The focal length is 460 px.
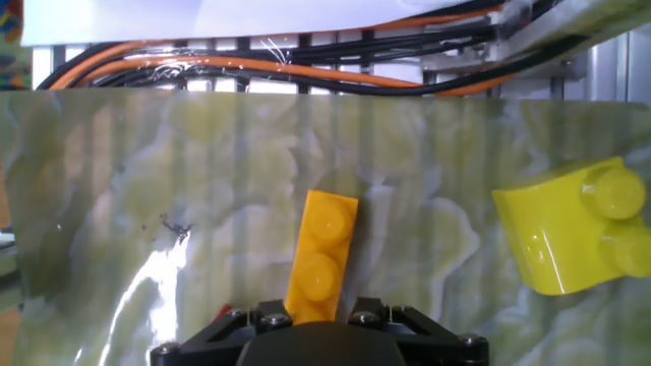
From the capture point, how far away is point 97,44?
29.3cm

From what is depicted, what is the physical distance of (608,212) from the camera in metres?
0.237

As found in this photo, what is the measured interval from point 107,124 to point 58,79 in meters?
0.044

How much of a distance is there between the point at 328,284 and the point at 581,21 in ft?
0.567

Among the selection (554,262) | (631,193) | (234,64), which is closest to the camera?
(631,193)

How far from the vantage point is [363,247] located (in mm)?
295

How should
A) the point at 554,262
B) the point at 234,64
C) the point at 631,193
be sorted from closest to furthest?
the point at 631,193, the point at 554,262, the point at 234,64

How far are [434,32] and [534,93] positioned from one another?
75 mm

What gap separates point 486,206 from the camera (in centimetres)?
29.2

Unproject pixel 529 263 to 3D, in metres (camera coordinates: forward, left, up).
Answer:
(0.271, -0.118, -0.050)

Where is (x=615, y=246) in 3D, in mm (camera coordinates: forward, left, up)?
(240, -150, -35)

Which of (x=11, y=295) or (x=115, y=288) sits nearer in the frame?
(x=11, y=295)

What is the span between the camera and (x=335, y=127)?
293mm

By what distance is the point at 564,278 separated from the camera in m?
0.258

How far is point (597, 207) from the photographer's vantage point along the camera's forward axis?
24.1 centimetres

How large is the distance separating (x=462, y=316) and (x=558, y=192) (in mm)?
99

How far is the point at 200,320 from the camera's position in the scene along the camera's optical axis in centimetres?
29.8

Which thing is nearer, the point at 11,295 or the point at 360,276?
the point at 11,295

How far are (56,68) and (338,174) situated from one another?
0.194 meters

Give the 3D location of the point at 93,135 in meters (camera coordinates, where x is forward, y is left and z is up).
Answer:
(0.287, 0.146, 0.027)

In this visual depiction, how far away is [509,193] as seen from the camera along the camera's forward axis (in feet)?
0.878

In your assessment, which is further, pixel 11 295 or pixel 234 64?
pixel 234 64

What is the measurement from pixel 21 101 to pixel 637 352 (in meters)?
0.384
